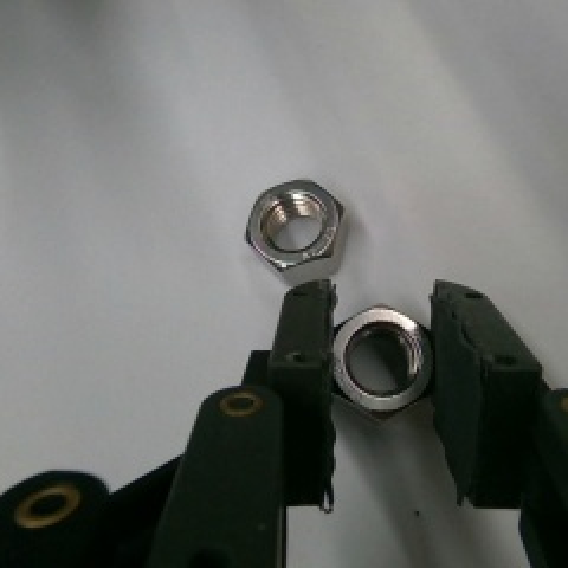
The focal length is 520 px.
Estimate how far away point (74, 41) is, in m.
0.160
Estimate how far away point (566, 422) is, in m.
0.061
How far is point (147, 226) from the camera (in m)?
0.136
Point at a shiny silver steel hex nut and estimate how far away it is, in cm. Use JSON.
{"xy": [294, 199], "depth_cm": 11.5}
